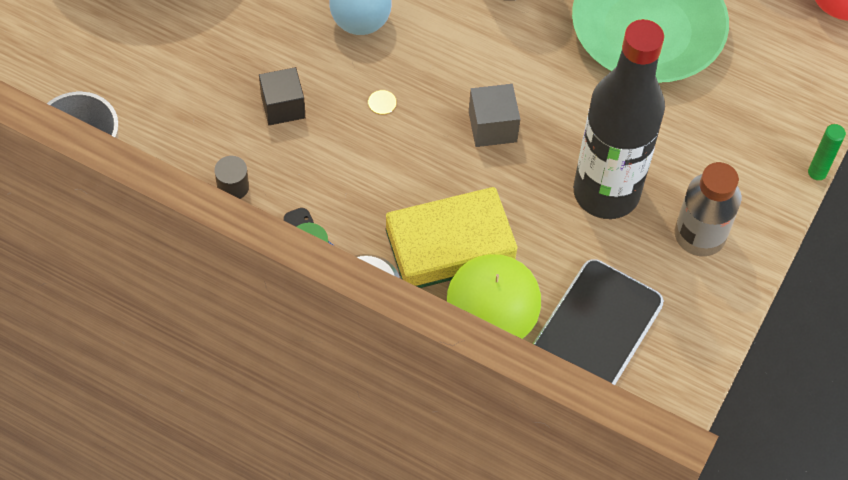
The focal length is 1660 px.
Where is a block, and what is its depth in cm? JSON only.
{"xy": [282, 96], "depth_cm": 145.6}
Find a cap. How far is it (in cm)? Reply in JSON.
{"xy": [232, 176], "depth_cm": 142.1}
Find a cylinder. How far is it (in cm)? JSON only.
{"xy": [826, 152], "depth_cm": 142.8}
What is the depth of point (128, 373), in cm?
101.5
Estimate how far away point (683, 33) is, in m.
1.537
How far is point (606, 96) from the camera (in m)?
1.315
